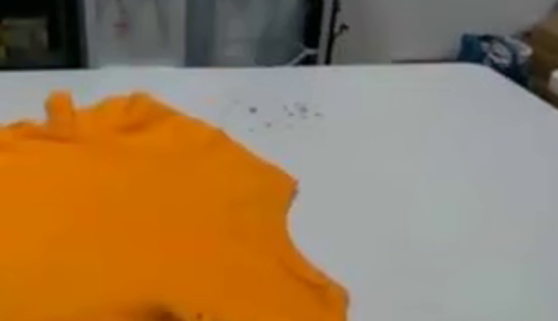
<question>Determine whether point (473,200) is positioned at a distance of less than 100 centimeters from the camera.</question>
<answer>Yes</answer>
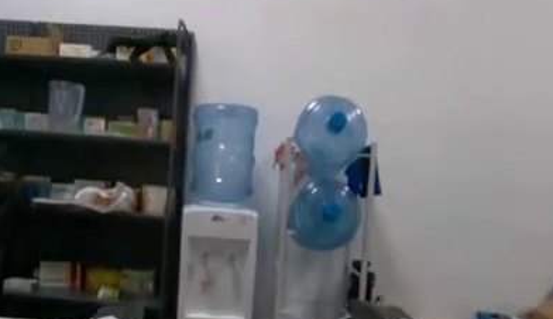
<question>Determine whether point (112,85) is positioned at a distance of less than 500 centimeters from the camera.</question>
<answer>Yes</answer>
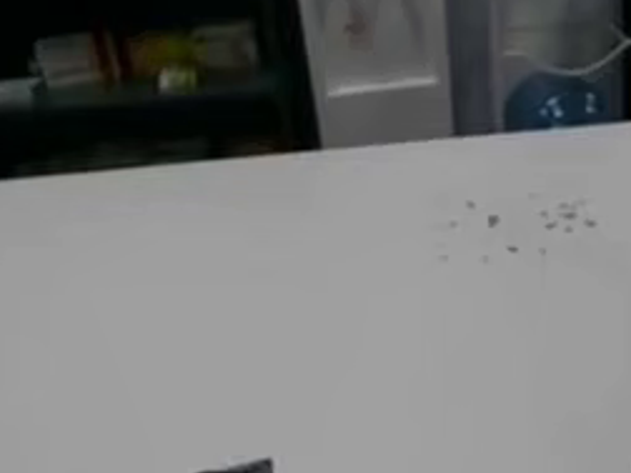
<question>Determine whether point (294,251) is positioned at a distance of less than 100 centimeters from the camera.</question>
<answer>Yes</answer>
